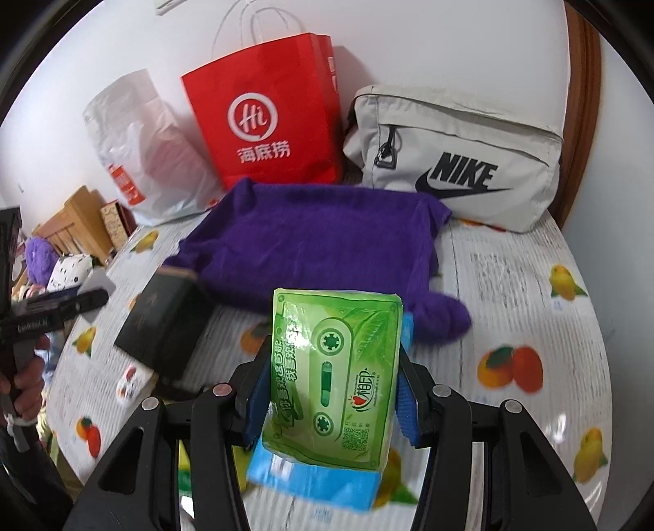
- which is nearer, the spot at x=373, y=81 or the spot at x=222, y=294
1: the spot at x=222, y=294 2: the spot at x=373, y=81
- 1: the spot at x=222, y=294
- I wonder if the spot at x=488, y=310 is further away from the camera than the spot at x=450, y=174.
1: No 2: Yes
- 1: No
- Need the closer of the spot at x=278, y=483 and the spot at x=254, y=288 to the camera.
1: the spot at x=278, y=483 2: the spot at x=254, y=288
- 1: the spot at x=278, y=483
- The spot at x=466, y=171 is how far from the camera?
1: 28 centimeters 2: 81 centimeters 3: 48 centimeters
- 1: 28 centimeters
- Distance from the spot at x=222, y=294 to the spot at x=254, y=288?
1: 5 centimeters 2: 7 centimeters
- 1: 5 centimeters
